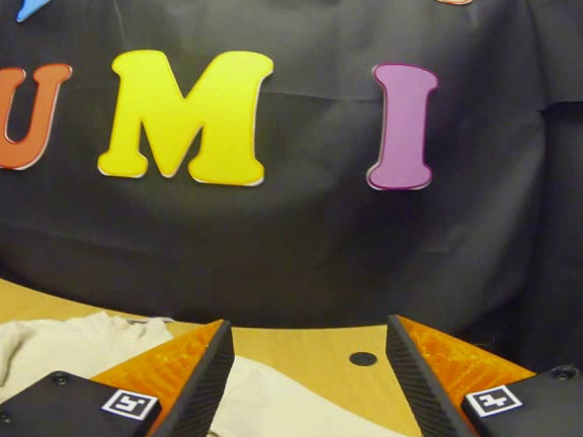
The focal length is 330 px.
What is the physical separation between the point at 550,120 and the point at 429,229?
47.3 centimetres

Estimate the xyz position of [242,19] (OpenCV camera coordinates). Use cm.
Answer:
(-11.9, -49.6, 58.9)

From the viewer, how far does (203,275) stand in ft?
2.202

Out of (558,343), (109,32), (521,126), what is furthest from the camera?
(521,126)

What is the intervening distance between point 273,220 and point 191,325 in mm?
335

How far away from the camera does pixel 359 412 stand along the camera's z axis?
0.401m

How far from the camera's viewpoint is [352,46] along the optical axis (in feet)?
2.021

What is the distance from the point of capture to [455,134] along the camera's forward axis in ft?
2.167

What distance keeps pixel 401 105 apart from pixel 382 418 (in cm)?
68.1

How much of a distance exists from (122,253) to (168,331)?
0.216 metres

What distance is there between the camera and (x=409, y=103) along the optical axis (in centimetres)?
63.9

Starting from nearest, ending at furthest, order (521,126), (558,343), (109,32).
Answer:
1. (558,343)
2. (109,32)
3. (521,126)

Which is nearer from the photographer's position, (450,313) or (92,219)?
(92,219)

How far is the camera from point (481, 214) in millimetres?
688

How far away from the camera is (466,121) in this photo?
0.657 metres

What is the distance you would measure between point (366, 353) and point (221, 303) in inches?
12.95

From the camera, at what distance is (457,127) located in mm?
658

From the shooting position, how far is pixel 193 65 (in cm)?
59.3

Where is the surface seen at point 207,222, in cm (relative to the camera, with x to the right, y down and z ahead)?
(-17.1, 1.1, 64.9)

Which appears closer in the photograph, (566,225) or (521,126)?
(566,225)

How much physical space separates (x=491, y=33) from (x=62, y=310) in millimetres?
1371

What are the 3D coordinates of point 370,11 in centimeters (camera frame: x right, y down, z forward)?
(18.6, -55.5, 60.6)
